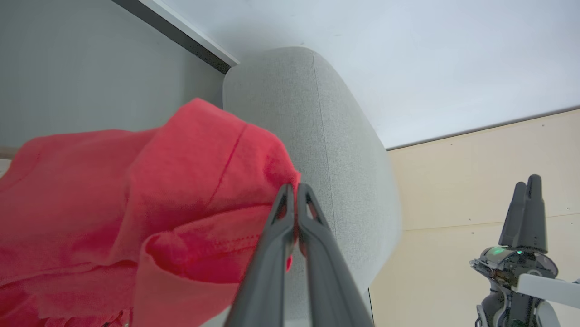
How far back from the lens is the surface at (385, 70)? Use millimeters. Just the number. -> 762
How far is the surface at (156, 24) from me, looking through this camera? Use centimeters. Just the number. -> 51
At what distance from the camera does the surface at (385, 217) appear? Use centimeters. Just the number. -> 57
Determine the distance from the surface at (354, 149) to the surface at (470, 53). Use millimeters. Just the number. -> 606
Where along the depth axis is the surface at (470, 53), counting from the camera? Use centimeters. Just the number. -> 70
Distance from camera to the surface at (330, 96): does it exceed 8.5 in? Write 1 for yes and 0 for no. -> 1
